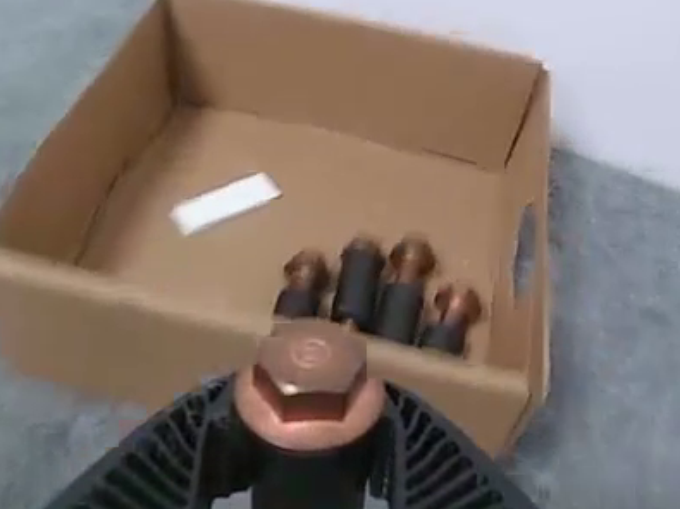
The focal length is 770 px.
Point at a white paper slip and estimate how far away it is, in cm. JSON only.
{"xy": [248, 193], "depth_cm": 37.8}
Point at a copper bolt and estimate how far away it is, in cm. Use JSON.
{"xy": [410, 258], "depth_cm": 34.5}
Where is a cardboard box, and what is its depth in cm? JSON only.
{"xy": [391, 133], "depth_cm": 41.4}
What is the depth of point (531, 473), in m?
0.303
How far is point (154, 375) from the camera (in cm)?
28.4
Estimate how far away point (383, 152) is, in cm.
41.4
